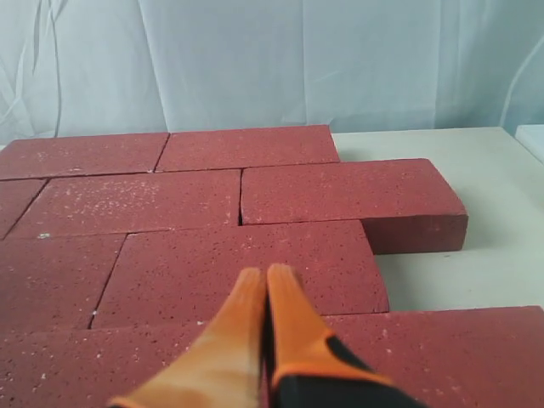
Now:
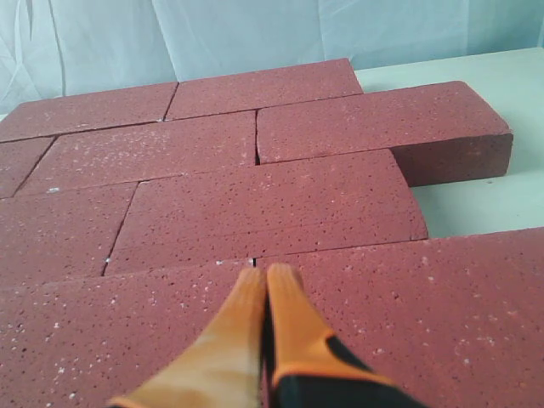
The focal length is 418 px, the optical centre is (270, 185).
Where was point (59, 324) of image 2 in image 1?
[46, 375]
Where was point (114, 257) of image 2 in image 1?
[101, 310]
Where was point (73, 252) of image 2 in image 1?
[61, 301]
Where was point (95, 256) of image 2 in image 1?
[83, 307]
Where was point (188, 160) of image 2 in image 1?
[175, 215]
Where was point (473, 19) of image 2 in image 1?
[442, 98]
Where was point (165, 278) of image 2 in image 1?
[148, 335]
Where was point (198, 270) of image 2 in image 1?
[180, 329]
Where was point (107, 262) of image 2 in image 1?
[94, 314]
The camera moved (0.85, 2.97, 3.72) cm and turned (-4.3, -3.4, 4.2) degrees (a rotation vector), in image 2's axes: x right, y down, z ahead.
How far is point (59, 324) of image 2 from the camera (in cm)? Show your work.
Match in image 1: (46, 375)
Lens distortion: small
With the camera's turn undone = (46, 375) rotated by (4.3, 3.4, -4.2) degrees = (96, 348)
Parallax in x = 96 − 59 = 37 px
Pixels from centre = 96 − 270 = -174 px
Depth = (focal length × move right − pixels from centre × move ahead) ÷ parallax = (418 × 0.85 − (-174) × 3.72) ÷ 37 = (355.3 − (-647.28)) ÷ 37 = 1002.58 ÷ 37 = 27.1 cm
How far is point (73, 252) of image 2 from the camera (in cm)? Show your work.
Match in image 1: (61, 301)
Lens distortion: small
With the camera's turn undone = (61, 301) rotated by (4.3, 3.4, -4.2) degrees = (102, 279)
Parallax in x = 102 − 73 = 29 px
Pixels from centre = 102 − 270 = -168 px
Depth = (focal length × move right − pixels from centre × move ahead) ÷ parallax = (418 × 0.85 − (-168) × 3.72) ÷ 29 = (355.3 − (-624.96)) ÷ 29 = 980.26 ÷ 29 = 33.8 cm
